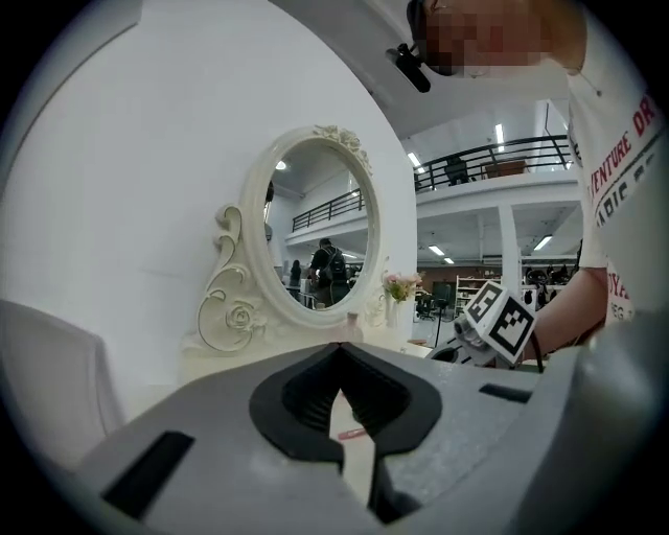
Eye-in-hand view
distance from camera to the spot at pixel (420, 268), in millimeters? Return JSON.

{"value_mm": 6112}

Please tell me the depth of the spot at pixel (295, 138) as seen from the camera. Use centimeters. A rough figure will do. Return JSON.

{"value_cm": 38}

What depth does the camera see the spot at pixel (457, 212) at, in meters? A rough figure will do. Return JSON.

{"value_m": 2.47}

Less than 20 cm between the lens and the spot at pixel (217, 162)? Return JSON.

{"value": false}

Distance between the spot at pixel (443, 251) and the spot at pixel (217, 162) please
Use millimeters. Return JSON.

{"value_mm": 6495}

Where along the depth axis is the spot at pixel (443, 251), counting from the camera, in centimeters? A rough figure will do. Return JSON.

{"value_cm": 519}

